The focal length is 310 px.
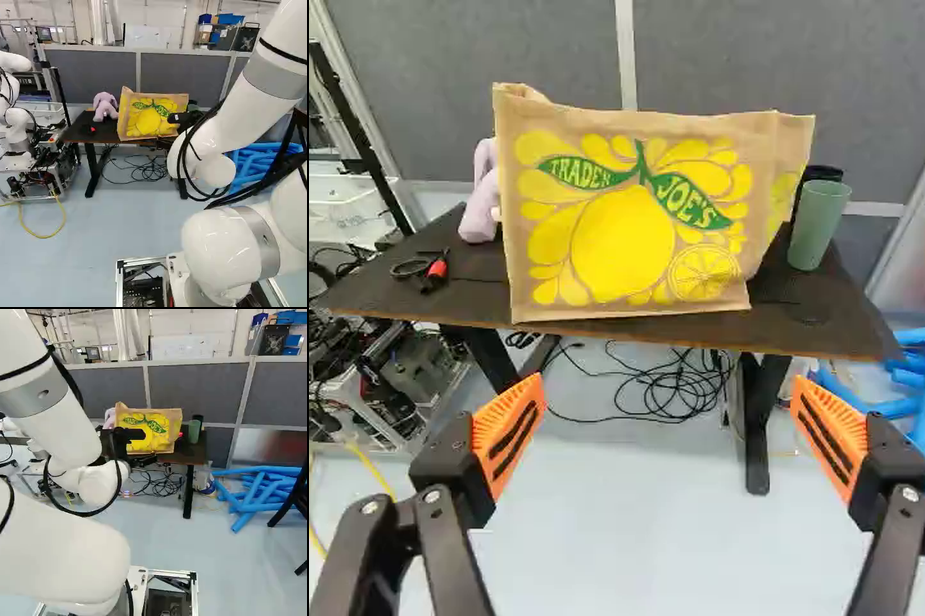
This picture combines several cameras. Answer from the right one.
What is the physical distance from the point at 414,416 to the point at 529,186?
0.950 metres

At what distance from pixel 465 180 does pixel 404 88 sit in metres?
0.274

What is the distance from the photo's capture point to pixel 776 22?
0.678 m

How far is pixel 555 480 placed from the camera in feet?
3.178

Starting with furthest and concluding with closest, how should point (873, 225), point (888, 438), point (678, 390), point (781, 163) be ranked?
point (678, 390), point (873, 225), point (781, 163), point (888, 438)

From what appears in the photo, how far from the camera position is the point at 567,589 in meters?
0.758

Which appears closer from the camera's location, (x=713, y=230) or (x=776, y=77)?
(x=713, y=230)

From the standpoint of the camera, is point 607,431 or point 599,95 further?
point 607,431

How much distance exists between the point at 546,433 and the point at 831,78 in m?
1.336

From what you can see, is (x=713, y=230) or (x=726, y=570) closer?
(x=713, y=230)

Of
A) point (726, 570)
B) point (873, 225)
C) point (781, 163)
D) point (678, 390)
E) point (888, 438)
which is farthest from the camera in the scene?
point (678, 390)

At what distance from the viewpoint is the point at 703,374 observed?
1.201m

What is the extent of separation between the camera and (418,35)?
35.82 inches

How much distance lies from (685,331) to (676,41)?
74.0cm

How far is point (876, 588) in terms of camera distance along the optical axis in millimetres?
66

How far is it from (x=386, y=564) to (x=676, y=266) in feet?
1.537

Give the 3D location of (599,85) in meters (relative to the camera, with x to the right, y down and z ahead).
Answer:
(-0.042, -0.600, 0.863)

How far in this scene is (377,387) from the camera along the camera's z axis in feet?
3.075

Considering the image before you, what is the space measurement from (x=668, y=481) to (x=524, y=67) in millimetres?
1250

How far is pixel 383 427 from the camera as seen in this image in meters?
0.924

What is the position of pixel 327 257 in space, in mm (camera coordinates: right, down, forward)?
(-852, -149, 1055)

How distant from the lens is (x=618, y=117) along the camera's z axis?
45.1 centimetres

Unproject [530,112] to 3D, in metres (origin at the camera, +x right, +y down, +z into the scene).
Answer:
(-0.110, -0.255, 0.432)
